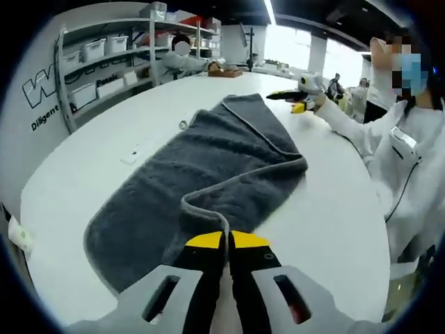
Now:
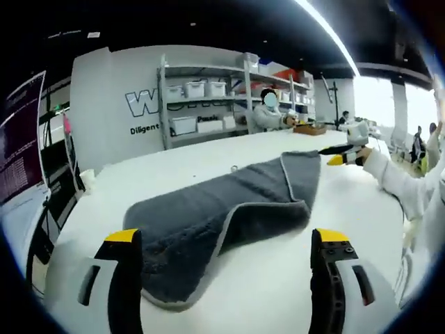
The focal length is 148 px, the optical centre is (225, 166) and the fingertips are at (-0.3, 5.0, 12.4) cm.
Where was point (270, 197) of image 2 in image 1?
[257, 153]
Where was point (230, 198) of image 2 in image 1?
[215, 167]
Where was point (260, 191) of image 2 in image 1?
[243, 149]
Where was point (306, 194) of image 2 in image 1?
[289, 145]
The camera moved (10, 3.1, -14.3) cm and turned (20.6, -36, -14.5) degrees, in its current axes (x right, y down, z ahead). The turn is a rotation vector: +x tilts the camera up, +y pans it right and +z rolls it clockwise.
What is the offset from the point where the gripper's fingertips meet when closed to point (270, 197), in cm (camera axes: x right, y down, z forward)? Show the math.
In image 1: (257, 153)
Lens distortion: small
Without the rotation = (257, 153) rotated by (-20.6, 36, 14.5) degrees = (392, 246)
Disparity in x = 392 - 270 = 122 px
Pixels from centre = 392 - 225 = 167 px
Depth = (focal length · move right - pixels from centre · move ahead) / disparity = (148 · 10 - 167 · (-14.3)) / 122 = (1480 - (-2388.1)) / 122 = 3868.1 / 122 = 31.7 cm
Right of the camera ≈ 10.2 cm
Down from the camera ≈ 6.9 cm
From the fingertips = (right, down, depth) - fingertips = (10.2, 6.9, 31.7) - (-0.3, 5.0, 12.4) = (10.5, 1.9, 19.3) cm
Between the fingers? no
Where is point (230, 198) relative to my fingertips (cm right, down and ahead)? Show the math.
In image 1: (215, 167)
Lens distortion: small
Without the rotation = (215, 167) rotated by (-20.6, 36, 14.5) degrees = (313, 241)
Disparity in x = 313 - 230 = 83 px
Pixels from centre = 313 - 225 = 88 px
Depth = (focal length · move right - pixels from centre · move ahead) / disparity = (148 · 10 - 88 · (-14.3)) / 83 = (1480 - (-1258.4)) / 83 = 2738.4 / 83 = 33.0 cm
Right of the camera ≈ 1.1 cm
Down from the camera ≈ 7.3 cm
From the fingertips = (right, down, depth) - fingertips = (1.1, 7.3, 33.0) - (-0.3, 5.0, 12.4) = (1.4, 2.3, 20.6) cm
Between the fingers? no
